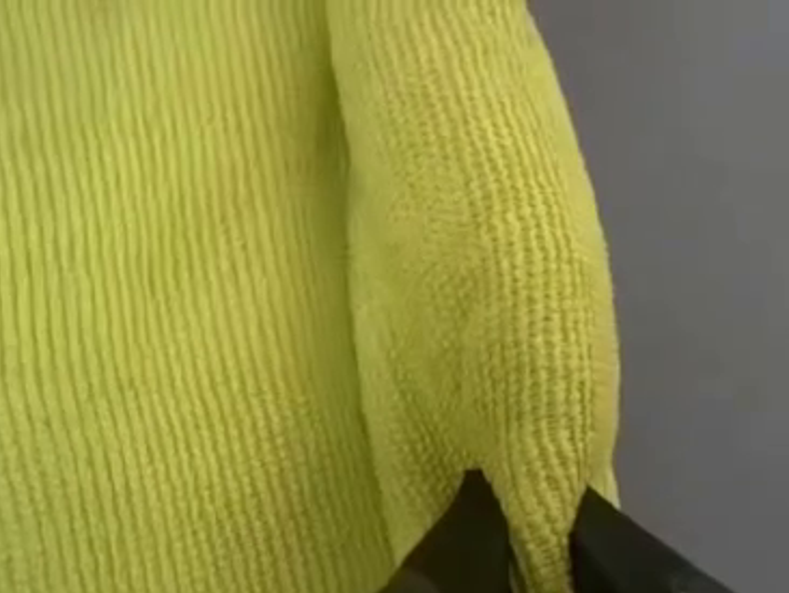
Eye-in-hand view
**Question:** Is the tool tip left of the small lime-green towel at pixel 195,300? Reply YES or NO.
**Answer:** NO

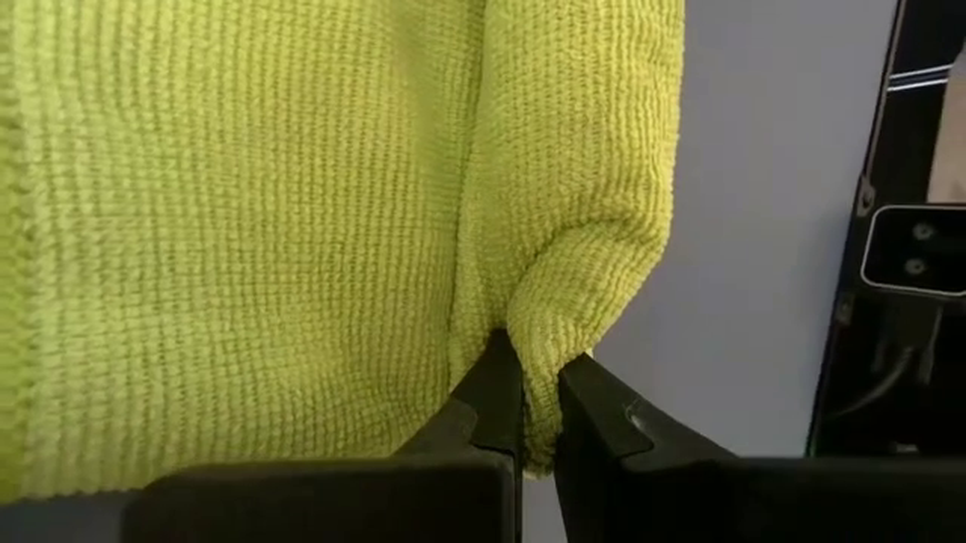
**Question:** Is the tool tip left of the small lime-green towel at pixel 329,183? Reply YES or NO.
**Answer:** NO

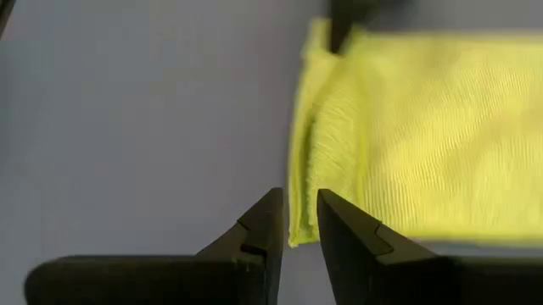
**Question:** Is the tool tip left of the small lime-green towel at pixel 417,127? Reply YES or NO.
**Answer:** YES

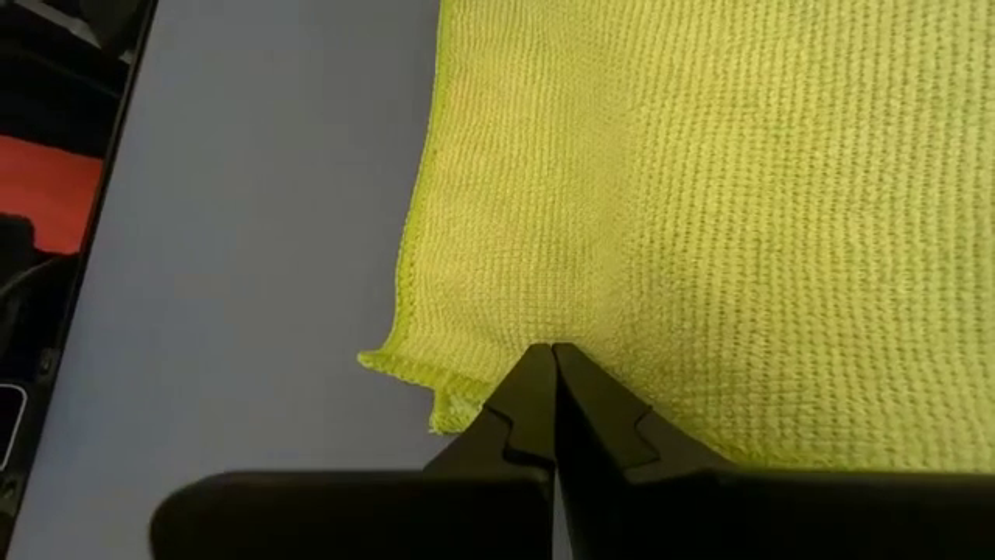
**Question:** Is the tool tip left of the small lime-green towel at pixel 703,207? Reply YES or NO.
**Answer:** YES

